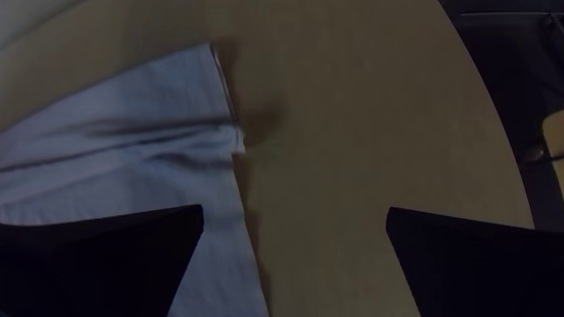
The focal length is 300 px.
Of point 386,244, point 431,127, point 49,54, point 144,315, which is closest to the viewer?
point 144,315

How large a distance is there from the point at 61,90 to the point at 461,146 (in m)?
0.479

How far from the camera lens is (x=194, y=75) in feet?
0.955

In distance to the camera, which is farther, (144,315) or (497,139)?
(497,139)

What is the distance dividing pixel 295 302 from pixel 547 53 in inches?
80.85

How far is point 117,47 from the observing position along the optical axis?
31.9 centimetres

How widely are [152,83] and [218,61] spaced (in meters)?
0.076

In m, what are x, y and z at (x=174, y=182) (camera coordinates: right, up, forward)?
(-0.100, -0.023, 0.268)

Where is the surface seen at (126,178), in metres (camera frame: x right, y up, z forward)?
(-0.156, -0.022, 0.273)

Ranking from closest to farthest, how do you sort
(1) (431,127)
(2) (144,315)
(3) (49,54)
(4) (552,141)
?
(2) (144,315) < (1) (431,127) < (3) (49,54) < (4) (552,141)

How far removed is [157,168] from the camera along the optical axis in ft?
0.889

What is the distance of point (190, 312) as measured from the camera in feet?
0.791

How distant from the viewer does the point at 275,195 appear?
0.265m

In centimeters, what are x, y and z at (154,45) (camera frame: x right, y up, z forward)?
(-15.2, 13.1, 31.5)

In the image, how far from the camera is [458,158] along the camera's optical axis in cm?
26.3

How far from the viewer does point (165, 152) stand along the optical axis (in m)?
0.272

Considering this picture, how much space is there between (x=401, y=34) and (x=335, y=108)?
12.6cm

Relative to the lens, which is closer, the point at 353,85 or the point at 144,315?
the point at 144,315

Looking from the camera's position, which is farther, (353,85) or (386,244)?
(353,85)

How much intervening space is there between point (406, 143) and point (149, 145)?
0.245m

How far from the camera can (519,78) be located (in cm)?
119.7

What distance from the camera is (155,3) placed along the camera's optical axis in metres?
0.334

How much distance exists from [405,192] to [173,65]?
26.5 cm
